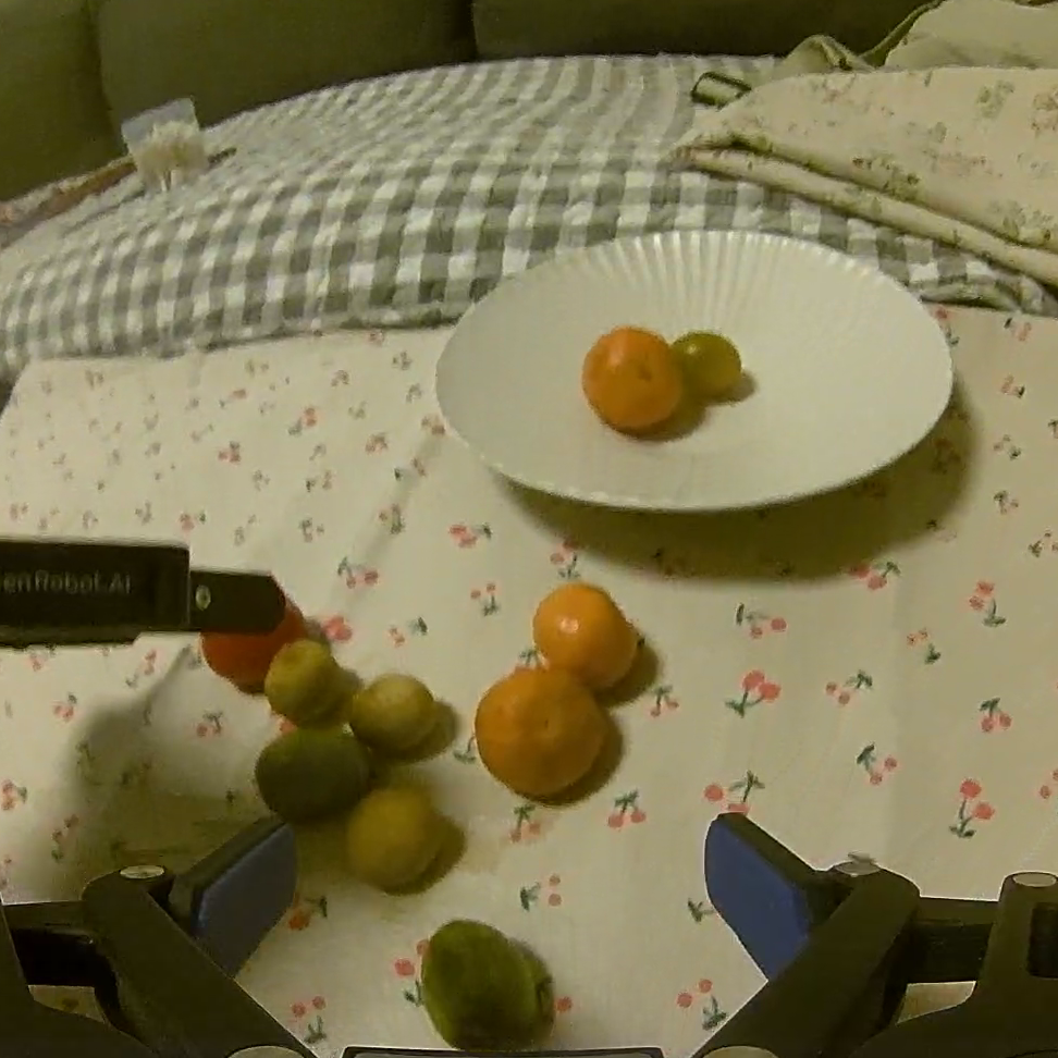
If the photo were rotated a quarter turn clockwise, would the small green fruit @ (314,773) end up nearer the top or bottom?
1. top
2. bottom
1
Would rotating the camera to the right push the white ribbed plate @ (845,355) further from the centre of view?
1. no
2. yes
1
